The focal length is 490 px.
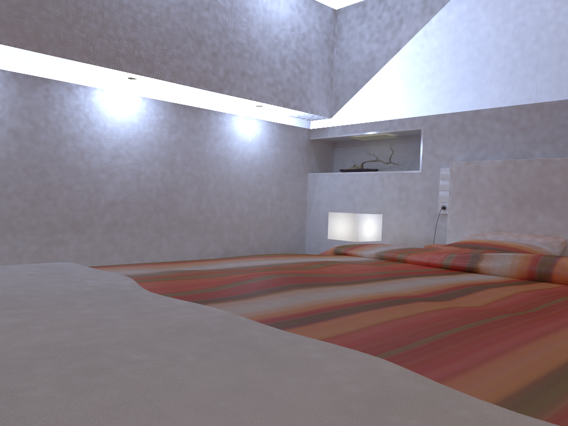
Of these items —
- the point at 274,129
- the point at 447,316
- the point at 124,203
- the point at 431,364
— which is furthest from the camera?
the point at 274,129

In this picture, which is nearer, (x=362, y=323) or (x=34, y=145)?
(x=362, y=323)

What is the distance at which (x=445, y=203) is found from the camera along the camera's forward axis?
307 centimetres

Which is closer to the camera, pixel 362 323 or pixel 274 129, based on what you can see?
pixel 362 323

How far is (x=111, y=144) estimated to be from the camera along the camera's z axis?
9.32ft

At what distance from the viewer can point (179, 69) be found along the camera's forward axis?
2.88 m

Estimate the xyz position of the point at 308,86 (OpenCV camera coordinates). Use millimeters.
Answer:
(177, -929, 3607)

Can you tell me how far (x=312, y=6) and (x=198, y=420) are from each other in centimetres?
361

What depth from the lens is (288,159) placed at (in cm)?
381

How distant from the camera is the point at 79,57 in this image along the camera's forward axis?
2484 mm

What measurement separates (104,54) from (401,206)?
6.71 ft

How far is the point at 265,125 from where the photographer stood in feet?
11.9

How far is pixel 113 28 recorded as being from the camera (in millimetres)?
2597

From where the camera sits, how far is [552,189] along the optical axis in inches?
100

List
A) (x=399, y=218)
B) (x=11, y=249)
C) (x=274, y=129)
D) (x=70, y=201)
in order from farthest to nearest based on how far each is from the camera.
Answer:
(x=274, y=129)
(x=399, y=218)
(x=70, y=201)
(x=11, y=249)

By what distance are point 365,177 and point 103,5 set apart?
78.7 inches

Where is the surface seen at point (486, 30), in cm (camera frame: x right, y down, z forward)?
(120, -108, 292)

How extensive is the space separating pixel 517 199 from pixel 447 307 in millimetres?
1890

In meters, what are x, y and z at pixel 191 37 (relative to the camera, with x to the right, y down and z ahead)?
(-0.55, -1.04, 2.92)

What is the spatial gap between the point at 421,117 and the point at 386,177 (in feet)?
1.52

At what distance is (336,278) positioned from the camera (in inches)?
54.2

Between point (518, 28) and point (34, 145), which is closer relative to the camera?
point (34, 145)

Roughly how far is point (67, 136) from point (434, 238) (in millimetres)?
2261
